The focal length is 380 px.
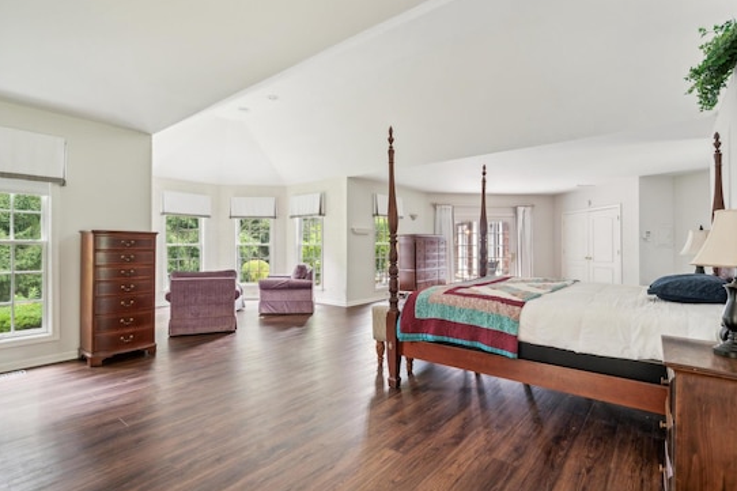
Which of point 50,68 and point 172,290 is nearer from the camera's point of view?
point 50,68

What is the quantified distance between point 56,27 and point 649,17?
174 inches

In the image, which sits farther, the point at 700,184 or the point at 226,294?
the point at 700,184

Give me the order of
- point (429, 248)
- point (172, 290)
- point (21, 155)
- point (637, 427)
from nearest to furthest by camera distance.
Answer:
point (637, 427) < point (21, 155) < point (172, 290) < point (429, 248)

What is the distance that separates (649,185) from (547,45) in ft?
15.4

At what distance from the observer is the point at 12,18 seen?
7.64ft

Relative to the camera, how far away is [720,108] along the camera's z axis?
368 cm

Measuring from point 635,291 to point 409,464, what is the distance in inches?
96.7

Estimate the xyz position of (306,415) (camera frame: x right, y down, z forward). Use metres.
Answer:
(-0.44, 1.20, 2.63)

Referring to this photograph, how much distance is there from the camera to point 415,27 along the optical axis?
2.60 meters

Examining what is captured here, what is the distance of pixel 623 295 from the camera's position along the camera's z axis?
2.97m

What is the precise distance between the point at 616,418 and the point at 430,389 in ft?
4.25

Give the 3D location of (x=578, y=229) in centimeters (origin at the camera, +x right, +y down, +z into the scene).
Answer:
(455, -35, 838)

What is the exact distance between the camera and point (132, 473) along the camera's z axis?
75.5 inches

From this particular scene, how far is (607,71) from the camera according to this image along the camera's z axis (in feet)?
12.2

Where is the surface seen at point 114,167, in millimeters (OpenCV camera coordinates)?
(-2843, -865, 4128)

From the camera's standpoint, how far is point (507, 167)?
6.18 metres

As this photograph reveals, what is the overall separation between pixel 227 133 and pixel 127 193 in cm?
264

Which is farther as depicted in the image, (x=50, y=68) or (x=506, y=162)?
(x=506, y=162)

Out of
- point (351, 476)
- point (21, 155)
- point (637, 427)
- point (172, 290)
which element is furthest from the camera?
point (172, 290)

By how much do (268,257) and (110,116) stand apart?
4.50 metres

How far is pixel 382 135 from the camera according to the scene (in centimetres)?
553

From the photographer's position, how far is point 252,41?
2628 mm
